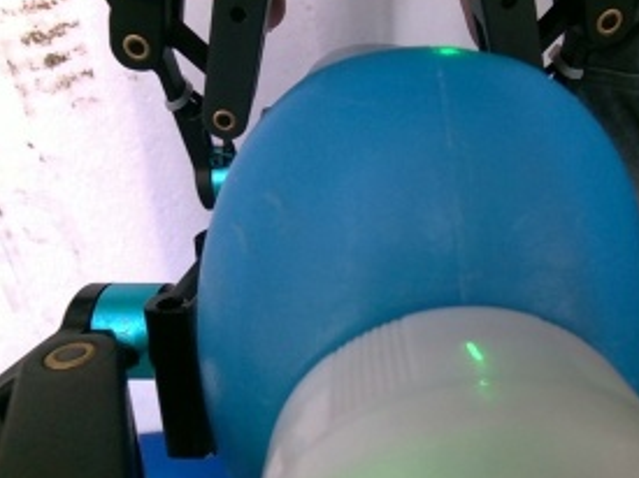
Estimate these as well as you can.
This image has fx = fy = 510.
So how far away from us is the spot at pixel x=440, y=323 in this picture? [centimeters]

6.9

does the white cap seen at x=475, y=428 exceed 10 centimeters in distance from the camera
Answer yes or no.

no

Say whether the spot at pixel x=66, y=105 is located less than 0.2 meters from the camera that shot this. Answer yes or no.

no

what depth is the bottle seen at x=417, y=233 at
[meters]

0.075

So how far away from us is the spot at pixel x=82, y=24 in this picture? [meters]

0.245

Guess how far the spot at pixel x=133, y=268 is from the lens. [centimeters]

28.3

